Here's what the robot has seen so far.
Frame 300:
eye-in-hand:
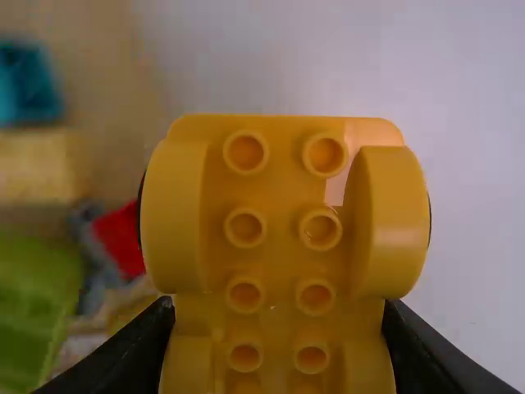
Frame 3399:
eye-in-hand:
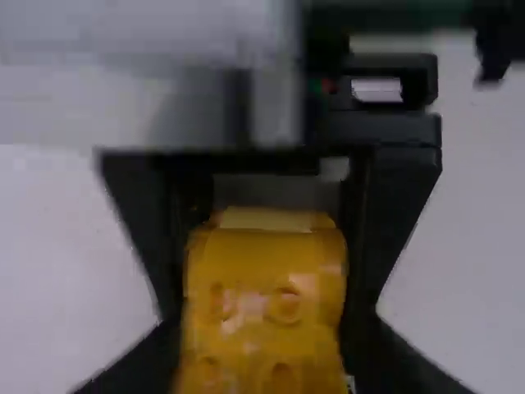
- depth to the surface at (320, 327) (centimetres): 8.3
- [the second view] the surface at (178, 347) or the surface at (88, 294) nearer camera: surface at (178, 347)
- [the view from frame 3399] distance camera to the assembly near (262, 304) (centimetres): 8.1
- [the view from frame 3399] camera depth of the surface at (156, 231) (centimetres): 9.9
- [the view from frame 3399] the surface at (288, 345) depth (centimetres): 7.9
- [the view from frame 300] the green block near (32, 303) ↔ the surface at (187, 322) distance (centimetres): 11.2
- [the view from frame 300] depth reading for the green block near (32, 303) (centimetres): 14.3
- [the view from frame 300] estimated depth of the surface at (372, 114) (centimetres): 15.3
